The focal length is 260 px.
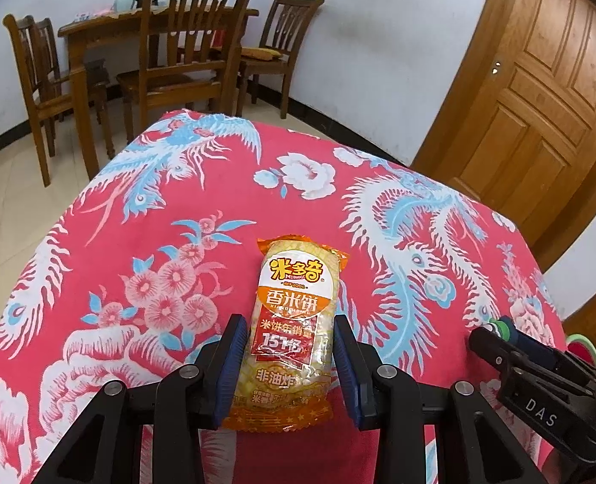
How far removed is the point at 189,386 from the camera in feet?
0.217

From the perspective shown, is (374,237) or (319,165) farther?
(319,165)

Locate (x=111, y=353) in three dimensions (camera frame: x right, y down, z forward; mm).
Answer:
(-95, 56, 100)

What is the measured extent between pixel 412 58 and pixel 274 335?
1.500m

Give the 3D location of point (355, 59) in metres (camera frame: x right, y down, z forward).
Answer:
(0.343, -1.076, 1.249)

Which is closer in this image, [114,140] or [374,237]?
[374,237]

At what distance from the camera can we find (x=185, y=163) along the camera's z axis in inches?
8.40

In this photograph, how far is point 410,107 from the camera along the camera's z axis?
3.918ft

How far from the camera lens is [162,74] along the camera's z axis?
0.674m

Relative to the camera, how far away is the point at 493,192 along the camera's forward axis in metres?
1.199

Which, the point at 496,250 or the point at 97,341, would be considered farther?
the point at 496,250

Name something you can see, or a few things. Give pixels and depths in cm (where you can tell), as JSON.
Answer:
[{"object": "wooden door", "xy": [543, 103]}, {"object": "dining table", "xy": [97, 31]}, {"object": "red flowered tablecloth", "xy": [126, 227], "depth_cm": 15.3}]

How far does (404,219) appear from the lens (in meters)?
0.240

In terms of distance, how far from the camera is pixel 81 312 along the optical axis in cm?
10.6

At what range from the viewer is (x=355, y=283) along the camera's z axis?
171mm

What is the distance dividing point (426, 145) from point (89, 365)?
1486 millimetres

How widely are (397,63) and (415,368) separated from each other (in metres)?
1.499

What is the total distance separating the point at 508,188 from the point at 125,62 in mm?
2636
